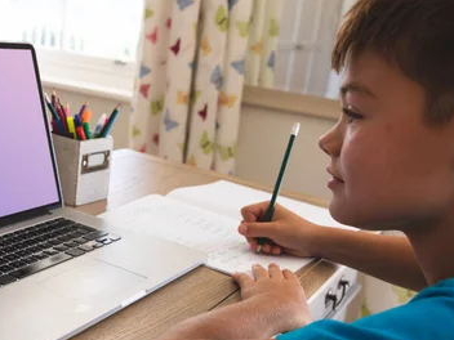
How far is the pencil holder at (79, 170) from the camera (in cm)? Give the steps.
Edge pixels: (76, 139), (76, 206)
Physical size: about 11.8 cm
Size in the image = 206 - 139 = 67 px
Focal length: about 600 px
Distance = focal length * physical size / size in the image = 600 * 11.8 / 67 = 105.7 cm
